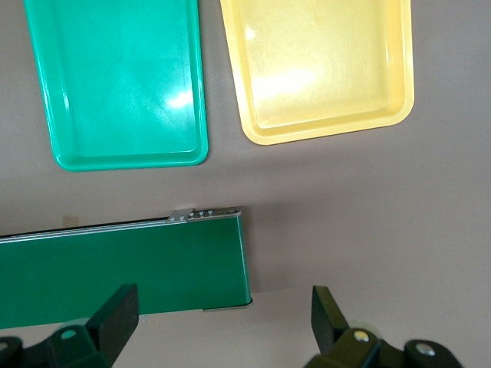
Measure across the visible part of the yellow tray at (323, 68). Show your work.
True size ~ 26.8 cm
Edges: (233, 72), (412, 64)
Size in pixels = sqrt((412 - 233)**2 + (72 - 64)**2) = 179 px
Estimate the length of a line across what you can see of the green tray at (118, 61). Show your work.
True size ~ 25.2 cm
Edges: (40, 86), (202, 77)
Size in pixels = sqrt((202 - 40)**2 + (86 - 77)**2) = 162 px
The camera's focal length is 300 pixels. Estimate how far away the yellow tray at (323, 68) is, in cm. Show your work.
Distance from the camera = focal length * true size / size in pixels = 300 * 26.8 / 179 = 44.9 cm
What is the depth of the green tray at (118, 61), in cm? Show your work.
Distance from the camera = focal length * true size / size in pixels = 300 * 25.2 / 162 = 46.7 cm
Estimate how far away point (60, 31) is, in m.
0.46
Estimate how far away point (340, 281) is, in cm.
54.5
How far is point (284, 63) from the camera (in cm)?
46.4
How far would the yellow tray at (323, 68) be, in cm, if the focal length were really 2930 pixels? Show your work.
Distance from the camera = focal length * true size / size in pixels = 2930 * 26.8 / 179 = 438.7 cm
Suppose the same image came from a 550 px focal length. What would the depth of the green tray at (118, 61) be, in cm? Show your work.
Distance from the camera = focal length * true size / size in pixels = 550 * 25.2 / 162 = 85.6 cm
